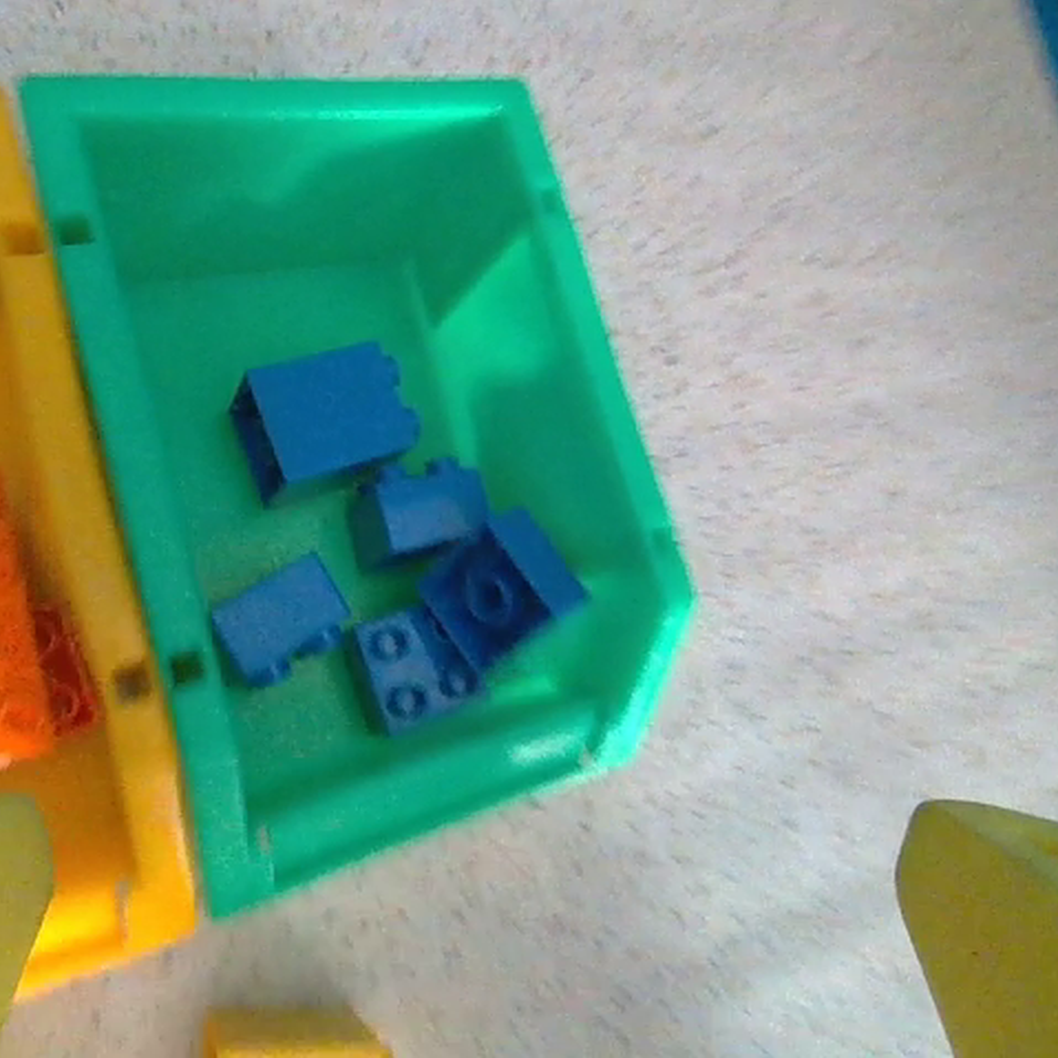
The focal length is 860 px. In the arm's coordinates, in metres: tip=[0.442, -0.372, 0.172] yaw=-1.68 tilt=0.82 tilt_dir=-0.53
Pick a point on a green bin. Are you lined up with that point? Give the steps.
Green bin: pixel (632, 495)
Spot straight below the gripper: (273, 793)
Gap right in the image ≈ 0.074 m
Gap up in the image ≈ 0.068 m
Image right, in the arm's axes = (cos(yaw), sin(yaw)) = (cos(-1.68), sin(-1.68)) = (-0.109, -0.994)
Image up, in the arm's axes = (-sin(yaw), cos(yaw)) = (0.994, -0.109)
Move = gap right × image right + gap up × image up = 0.074 × (-0.109, -0.994) + 0.068 × (0.994, -0.109) = (0.060, -0.081) m
Target = tip + move = (0.442, -0.372) + (0.060, -0.081) = (0.502, -0.453) m
Distance to move = √(0.060² + (-0.081)²) = 0.101 m
Lined up (within 0.02 m)? 0.101 ≥ 0.02, so no
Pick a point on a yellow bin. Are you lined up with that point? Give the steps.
Yellow bin: pixel (89, 551)
Spot straight below the gripper: (273, 793)
Gap right in the image ≈ -0.043 m
Gap up in the image ≈ 0.045 m
Image right, in the arm's axes = (cos(yaw), sin(yaw)) = (cos(-1.68), sin(-1.68)) = (-0.109, -0.994)
Image up, in the arm's axes = (-sin(yaw), cos(yaw)) = (0.994, -0.109)
Move = gap right × image right + gap up × image up = -0.043 × (-0.109, -0.994) + 0.045 × (0.994, -0.109) = (0.049, 0.038) m
Target = tip + move = (0.442, -0.372) + (0.049, 0.038) = (0.491, -0.334) m
Distance to move = √(0.049² + 0.038²) = 0.062 m
Lined up (within 0.02 m)? 0.062 ≥ 0.02, so no
